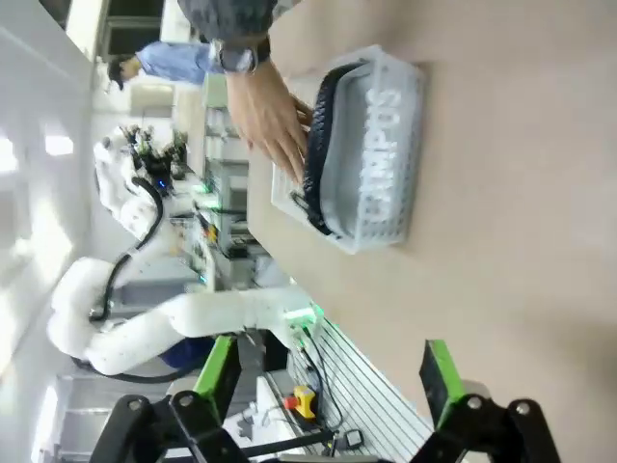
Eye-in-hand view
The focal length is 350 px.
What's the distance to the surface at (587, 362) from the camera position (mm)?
187mm
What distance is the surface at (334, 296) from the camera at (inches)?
22.1in
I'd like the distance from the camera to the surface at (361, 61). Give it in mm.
309mm
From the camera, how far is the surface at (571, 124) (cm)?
19.2cm
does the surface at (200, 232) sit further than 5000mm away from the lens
no
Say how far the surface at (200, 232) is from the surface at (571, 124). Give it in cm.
226.0cm
